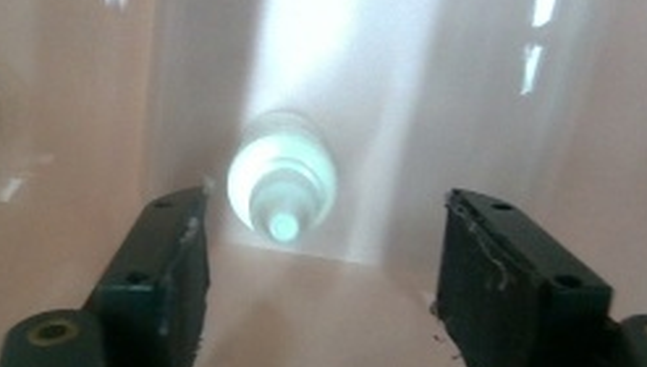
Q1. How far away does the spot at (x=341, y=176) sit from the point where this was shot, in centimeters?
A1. Roughly 20.8 cm from the viewpoint.

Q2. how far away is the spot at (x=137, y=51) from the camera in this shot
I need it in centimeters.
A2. Roughly 18.3 cm.

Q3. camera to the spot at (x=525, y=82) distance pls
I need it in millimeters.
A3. About 203 mm.

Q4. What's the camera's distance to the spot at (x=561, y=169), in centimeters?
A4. It's 21.3 cm away.

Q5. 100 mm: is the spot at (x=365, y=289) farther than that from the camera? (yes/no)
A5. Yes.

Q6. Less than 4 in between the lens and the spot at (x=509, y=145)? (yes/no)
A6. No.

